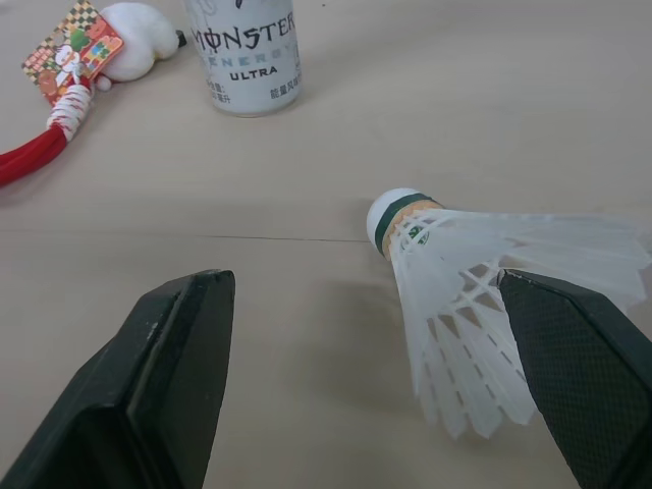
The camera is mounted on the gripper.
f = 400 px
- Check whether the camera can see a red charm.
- yes
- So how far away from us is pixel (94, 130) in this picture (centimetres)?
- 22.8 cm
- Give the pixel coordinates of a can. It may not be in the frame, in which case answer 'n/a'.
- (242, 56)
